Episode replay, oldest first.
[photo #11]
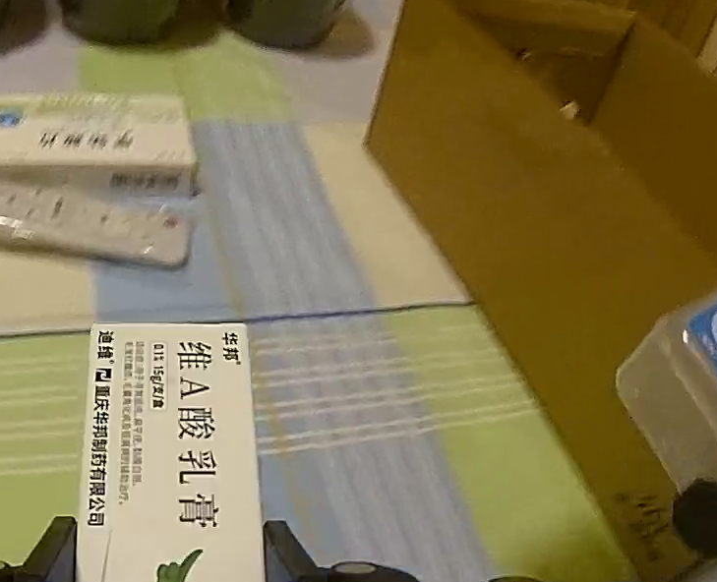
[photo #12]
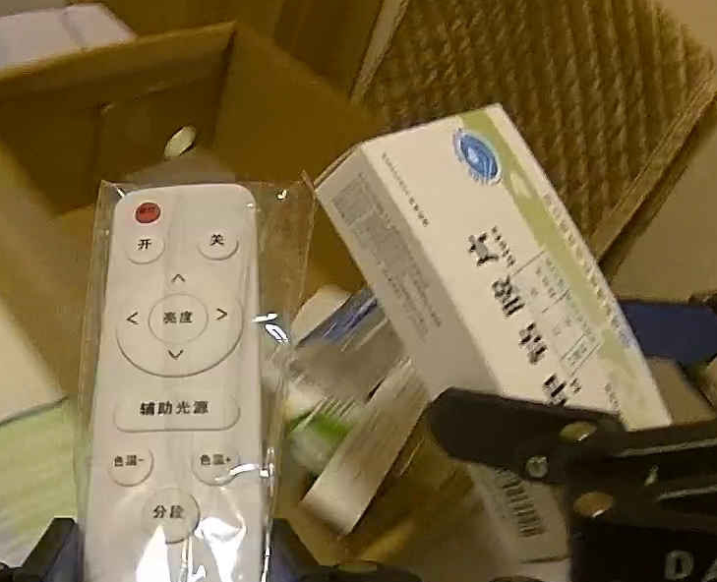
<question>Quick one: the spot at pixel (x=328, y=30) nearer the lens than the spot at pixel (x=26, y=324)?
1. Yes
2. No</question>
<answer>2</answer>
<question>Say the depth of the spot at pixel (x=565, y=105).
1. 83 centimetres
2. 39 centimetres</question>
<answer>1</answer>
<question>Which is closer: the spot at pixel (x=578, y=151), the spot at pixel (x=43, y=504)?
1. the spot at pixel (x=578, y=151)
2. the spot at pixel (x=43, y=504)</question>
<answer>2</answer>
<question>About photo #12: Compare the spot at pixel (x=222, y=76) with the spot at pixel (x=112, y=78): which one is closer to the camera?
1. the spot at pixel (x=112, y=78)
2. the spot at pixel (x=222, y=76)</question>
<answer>1</answer>
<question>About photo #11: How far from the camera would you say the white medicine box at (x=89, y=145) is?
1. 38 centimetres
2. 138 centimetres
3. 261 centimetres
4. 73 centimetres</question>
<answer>1</answer>
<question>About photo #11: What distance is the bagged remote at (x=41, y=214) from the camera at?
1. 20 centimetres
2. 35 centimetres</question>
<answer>2</answer>
